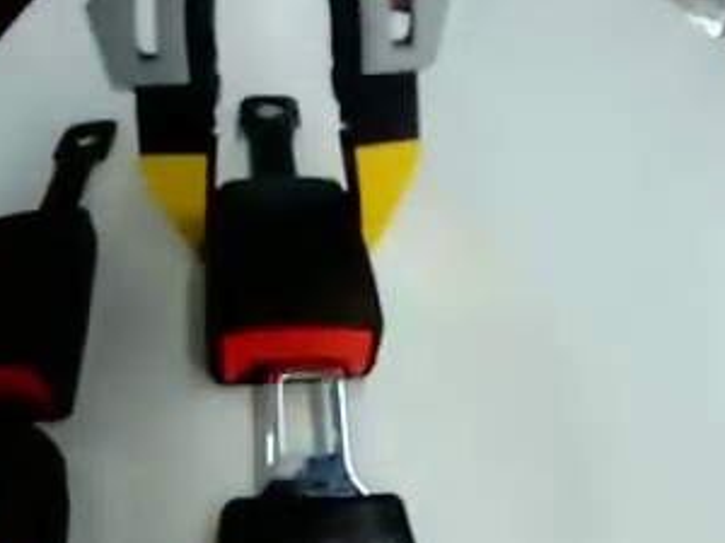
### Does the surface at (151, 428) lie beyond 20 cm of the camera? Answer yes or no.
no

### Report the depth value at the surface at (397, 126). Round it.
The surface at (397, 126) sits about 15 cm away.

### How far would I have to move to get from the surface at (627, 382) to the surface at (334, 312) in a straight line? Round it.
Roughly 13 cm.

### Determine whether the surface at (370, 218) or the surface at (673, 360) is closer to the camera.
Looks like the surface at (370, 218).

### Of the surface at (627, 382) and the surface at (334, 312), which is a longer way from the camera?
The surface at (627, 382) sits farther back.

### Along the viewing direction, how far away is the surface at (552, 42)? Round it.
42 cm, roughly.

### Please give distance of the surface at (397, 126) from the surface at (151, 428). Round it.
roughly 12 cm

